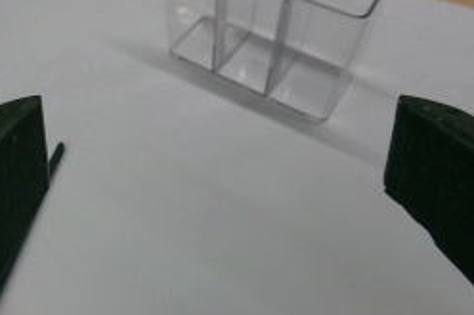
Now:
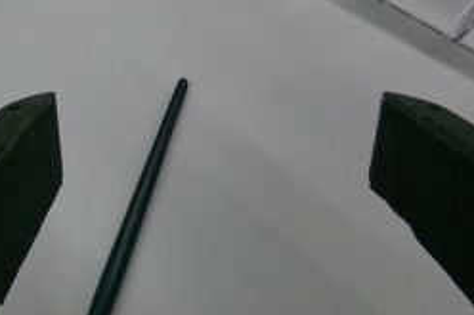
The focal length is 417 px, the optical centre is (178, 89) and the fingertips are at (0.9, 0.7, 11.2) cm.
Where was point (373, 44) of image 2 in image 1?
[208, 105]
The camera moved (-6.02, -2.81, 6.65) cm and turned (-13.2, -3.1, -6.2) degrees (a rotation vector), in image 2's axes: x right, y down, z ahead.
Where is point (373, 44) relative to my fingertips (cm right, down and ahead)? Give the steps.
Match in image 1: (208, 105)
Lens distortion: small
Corrected for the turn = (208, 105) rotated by (13.2, 3.1, 6.2) degrees = (235, 12)
Parallax in x = 235 - 373 = -138 px
Pixels from centre = 235 - 178 = 57 px
Depth = (focal length × move right - pixels from centre × move ahead) / parallax = (417 × (-6.02) - 57 × 6.65) / (-138) = (-2510.34 - 379.05) / (-138) = -2889.39 / (-138) = 20.9 cm
Right of the camera = (x - centre x) × depth / focal length = (373 - 178) × 20.9 / 417 = 9.8 cm
Down from the camera = (y - centre y) × depth / focal length = (44 - 89) × 20.9 / 417 = -2.3 cm
From the fingertips = (right, down, depth) - fingertips = (9.8, -2.3, 20.9) - (0.9, 0.7, 11.2) = (8.9, -3.0, 9.7) cm
Would closing now pinch that exact spot? no
